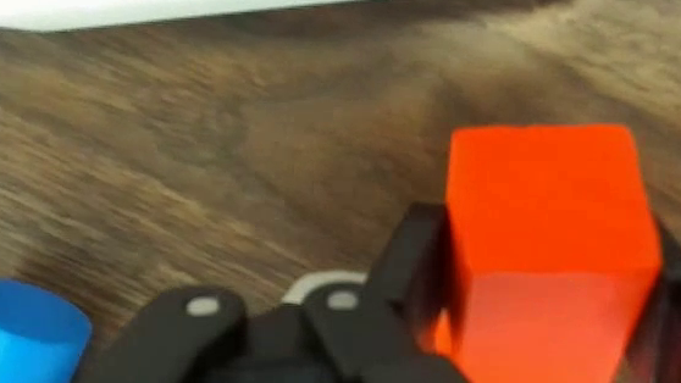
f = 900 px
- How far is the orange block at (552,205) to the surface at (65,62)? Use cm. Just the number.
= 12.5
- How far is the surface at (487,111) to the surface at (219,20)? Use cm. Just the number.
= 6.6
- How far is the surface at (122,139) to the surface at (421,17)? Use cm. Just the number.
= 7.6
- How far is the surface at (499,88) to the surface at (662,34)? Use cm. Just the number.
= 3.8
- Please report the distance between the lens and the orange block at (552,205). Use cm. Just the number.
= 14.4
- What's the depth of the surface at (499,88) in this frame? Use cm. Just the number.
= 20.5
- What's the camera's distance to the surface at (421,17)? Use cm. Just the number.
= 20.4
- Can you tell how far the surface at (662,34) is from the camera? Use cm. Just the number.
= 20.0
